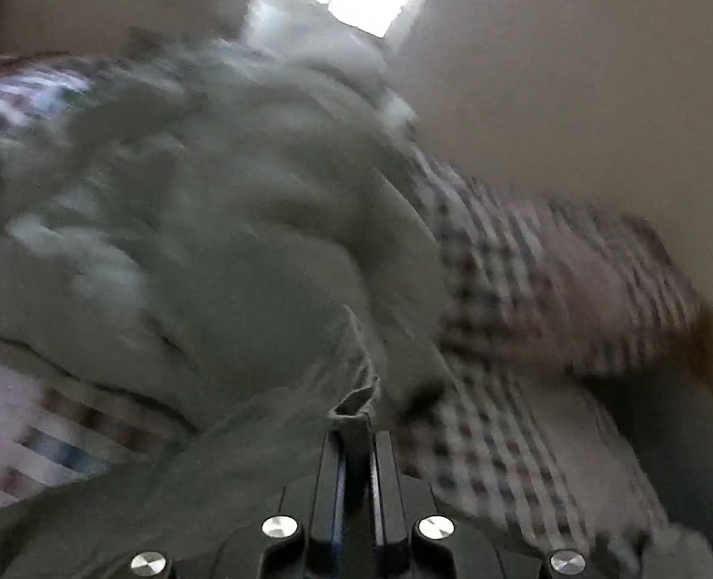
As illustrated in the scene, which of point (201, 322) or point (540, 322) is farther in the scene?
point (540, 322)

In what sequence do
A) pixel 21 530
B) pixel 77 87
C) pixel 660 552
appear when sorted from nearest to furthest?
1. pixel 21 530
2. pixel 660 552
3. pixel 77 87

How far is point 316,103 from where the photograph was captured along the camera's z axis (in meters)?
0.37

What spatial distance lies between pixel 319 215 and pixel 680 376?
103.6 cm

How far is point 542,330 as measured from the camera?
722 millimetres

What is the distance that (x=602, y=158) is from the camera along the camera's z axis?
107.9cm

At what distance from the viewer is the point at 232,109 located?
0.40 meters

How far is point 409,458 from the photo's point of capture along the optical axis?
44.7 cm

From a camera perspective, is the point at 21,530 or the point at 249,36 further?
the point at 249,36

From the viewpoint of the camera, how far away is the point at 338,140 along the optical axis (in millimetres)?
357

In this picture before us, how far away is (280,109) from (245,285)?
171mm

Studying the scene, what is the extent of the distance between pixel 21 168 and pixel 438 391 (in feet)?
1.94

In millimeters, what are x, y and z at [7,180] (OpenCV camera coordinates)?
(-441, -155, 392)

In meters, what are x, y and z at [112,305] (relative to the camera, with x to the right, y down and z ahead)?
(-0.209, 0.009, 0.321)

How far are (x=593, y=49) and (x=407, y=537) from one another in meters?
1.32

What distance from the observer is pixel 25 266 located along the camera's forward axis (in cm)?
32.3

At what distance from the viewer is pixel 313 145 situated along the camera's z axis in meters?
0.34

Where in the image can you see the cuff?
[353,416]
